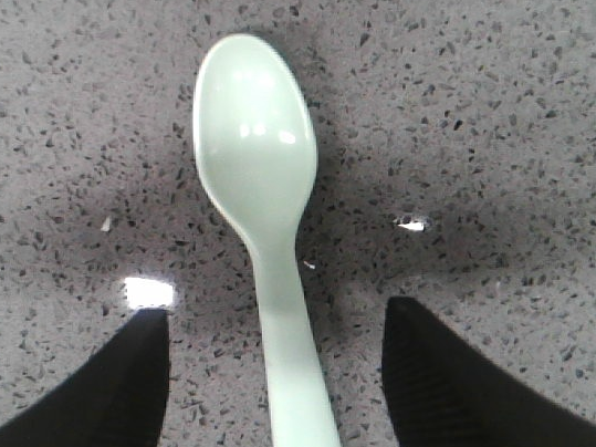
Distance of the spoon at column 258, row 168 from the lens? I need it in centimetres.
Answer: Approx. 15.6 cm.
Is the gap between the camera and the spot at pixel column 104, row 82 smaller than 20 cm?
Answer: Yes.
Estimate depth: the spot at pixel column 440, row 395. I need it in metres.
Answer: Approx. 0.092 m.
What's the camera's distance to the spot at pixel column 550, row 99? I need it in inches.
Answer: Approx. 6.4 in.
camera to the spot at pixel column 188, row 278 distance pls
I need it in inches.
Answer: Approx. 6.7 in.
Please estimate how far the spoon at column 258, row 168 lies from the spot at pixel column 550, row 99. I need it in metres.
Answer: Approx. 0.088 m.
